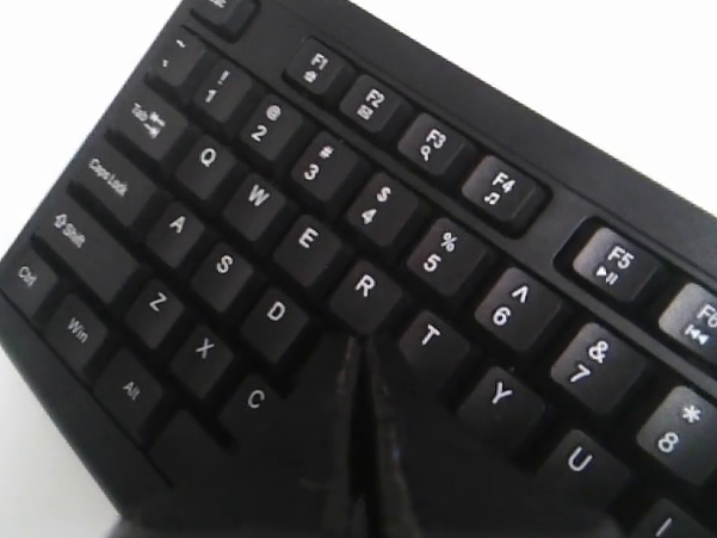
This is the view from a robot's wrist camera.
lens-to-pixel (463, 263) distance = 13 cm
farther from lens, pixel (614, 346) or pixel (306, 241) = pixel (306, 241)
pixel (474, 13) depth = 16 cm
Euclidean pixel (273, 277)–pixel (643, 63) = 11 cm
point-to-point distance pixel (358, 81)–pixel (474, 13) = 4 cm
